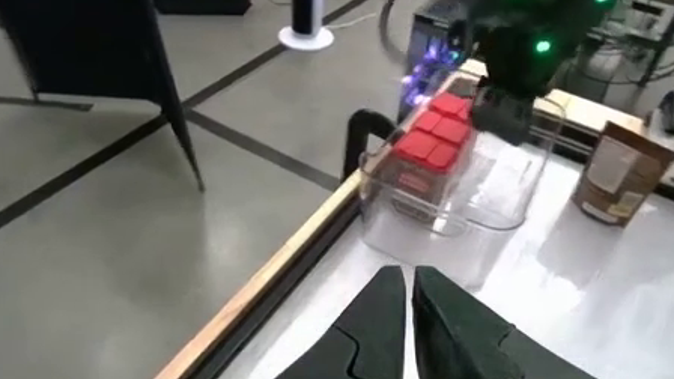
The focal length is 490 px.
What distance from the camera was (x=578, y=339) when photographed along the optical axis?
1.508 feet

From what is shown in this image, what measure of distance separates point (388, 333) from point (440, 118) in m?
0.526

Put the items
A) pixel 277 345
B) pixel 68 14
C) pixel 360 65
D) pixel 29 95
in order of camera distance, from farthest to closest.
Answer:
1. pixel 360 65
2. pixel 29 95
3. pixel 68 14
4. pixel 277 345

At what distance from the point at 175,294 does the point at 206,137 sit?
2.541 feet

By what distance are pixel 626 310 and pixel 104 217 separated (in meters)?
1.632

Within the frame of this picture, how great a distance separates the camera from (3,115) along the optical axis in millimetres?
2069

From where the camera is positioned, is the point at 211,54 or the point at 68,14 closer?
the point at 68,14

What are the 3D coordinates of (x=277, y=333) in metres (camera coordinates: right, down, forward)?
(-0.055, 0.134, 0.452)

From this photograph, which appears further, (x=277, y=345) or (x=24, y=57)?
(x=24, y=57)

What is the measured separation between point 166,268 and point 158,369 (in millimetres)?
340

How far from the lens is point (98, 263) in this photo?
1.558 m

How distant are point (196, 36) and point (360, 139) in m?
2.265

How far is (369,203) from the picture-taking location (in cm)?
49.3

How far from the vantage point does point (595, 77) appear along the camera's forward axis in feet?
7.539

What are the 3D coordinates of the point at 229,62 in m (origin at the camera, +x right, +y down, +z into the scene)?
(-0.536, -0.636, 2.506)

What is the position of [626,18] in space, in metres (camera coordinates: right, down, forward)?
(1.576, -0.929, 2.569)

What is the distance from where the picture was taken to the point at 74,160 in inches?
74.56

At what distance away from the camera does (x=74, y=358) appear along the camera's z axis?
133.1 cm

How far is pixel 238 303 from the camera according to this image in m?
0.462

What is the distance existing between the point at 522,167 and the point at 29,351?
136.7 cm

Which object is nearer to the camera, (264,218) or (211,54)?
(264,218)

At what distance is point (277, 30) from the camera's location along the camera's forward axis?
2.778 metres

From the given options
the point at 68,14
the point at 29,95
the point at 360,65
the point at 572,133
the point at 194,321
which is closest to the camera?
the point at 572,133
